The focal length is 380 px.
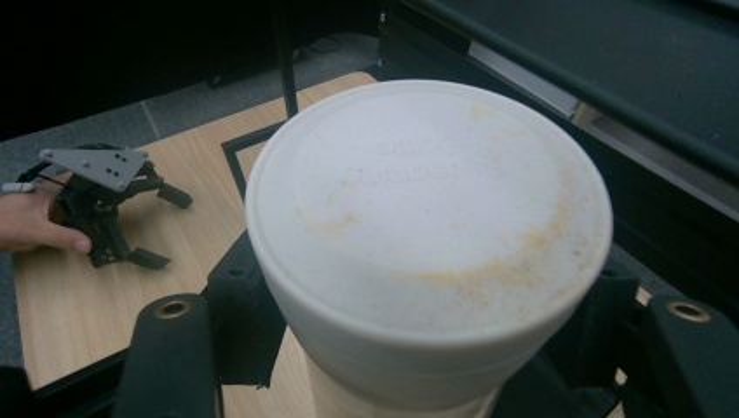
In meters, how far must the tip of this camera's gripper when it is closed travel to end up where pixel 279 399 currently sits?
0.294

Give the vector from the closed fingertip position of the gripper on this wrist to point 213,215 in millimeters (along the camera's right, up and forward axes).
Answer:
(-207, 2, 372)

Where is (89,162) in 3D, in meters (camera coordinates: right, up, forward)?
(-0.261, 0.044, 0.351)

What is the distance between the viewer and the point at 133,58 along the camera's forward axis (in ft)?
3.991

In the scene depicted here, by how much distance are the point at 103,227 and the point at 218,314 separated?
0.401m

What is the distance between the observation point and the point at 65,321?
1.276ft

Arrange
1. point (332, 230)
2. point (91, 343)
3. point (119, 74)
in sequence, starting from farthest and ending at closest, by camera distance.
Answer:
point (119, 74)
point (91, 343)
point (332, 230)

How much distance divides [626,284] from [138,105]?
1996 mm

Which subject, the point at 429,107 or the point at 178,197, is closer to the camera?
the point at 429,107

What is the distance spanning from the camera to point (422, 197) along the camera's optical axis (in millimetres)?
65

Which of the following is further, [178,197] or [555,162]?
[178,197]

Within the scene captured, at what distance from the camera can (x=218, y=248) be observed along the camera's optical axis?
0.452 meters

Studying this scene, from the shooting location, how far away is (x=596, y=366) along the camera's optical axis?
7.7cm

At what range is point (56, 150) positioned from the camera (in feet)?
1.118

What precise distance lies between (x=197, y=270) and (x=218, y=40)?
120.2 cm

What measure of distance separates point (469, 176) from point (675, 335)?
0.041 m

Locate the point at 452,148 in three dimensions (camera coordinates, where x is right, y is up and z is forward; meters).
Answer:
(0.016, 0.012, 0.073)

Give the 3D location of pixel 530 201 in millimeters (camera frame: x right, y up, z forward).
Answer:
(28, 2, 65)

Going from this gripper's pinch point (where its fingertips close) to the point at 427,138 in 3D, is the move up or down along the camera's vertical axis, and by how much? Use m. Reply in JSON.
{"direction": "up", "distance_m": 0.022}

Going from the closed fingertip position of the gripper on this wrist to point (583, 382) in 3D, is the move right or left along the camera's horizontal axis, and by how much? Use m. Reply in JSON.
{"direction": "right", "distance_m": 0.036}

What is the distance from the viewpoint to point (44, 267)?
1.397 ft

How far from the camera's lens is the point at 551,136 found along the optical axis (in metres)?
0.075

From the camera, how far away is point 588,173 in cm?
6.9

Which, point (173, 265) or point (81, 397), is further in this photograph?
point (173, 265)

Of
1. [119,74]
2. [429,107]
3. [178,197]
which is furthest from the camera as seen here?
[119,74]

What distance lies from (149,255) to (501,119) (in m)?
0.427
